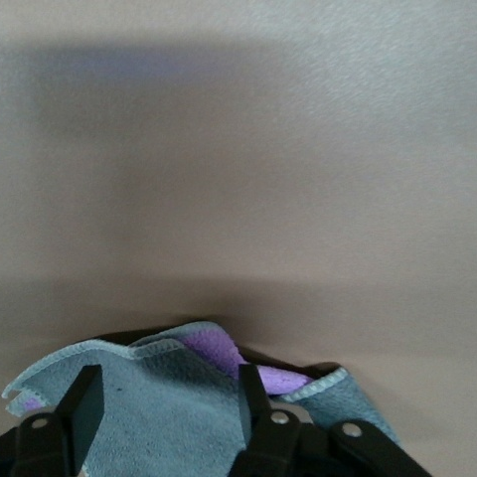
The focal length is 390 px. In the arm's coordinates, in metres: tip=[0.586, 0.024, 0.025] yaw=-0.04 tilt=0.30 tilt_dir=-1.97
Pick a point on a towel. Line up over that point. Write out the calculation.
Towel: at (170, 422)
Going straight down, the gripper lands at: (173, 369)
Error right in the picture ≈ -0.002 m
Error up in the picture ≈ -0.039 m
Picture right, in the arm's axes = (cos(yaw), sin(yaw)) = (cos(-0.04), sin(-0.04)) = (0.999, -0.040)
Picture up, in the arm's axes = (-sin(yaw), cos(yaw)) = (0.040, 0.999)
Move = error right * picture right + error up * picture up = -0.002 * (0.999, -0.040) + (-0.039) * (0.040, 0.999) = (-0.004, -0.039) m
Target = tip + move = (0.586, 0.024) + (-0.004, -0.039) = (0.582, -0.015) m
Distance to move = sqrt((-0.004)^2 + (-0.039)^2) = 0.039 m
Lined up to begin with (within 0.02 m)? 0.039 >= 0.02, so no
